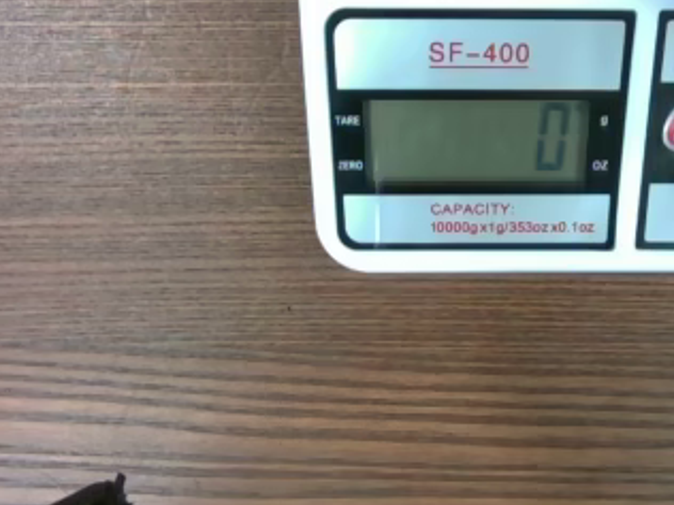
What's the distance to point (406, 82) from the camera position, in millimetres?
Approx. 157mm
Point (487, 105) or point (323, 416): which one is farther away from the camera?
Point (323, 416)
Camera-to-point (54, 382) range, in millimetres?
Approx. 214mm
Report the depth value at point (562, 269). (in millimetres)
Approx. 166mm
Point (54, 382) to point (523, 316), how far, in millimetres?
Approx. 135mm
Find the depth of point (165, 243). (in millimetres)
Approx. 198mm
